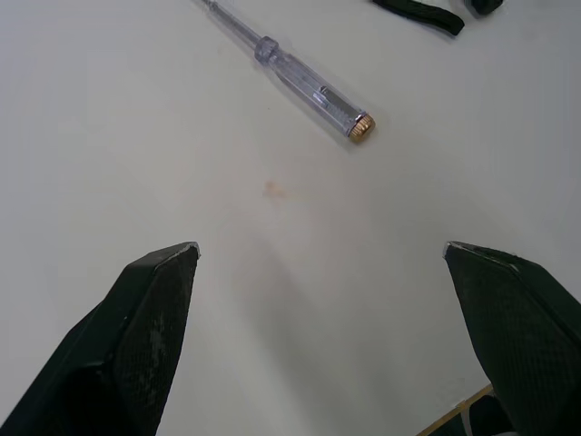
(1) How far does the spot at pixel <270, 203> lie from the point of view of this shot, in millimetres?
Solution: Approx. 174 millimetres
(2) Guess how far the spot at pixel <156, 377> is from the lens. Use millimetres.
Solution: Approx. 69 millimetres
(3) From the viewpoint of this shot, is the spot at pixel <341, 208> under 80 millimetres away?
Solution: Nope
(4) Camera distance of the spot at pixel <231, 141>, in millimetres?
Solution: Approx. 184 millimetres
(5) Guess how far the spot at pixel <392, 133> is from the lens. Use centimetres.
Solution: Approx. 17.1 centimetres
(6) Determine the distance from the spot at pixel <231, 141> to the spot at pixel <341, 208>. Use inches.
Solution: Approx. 2.6 inches
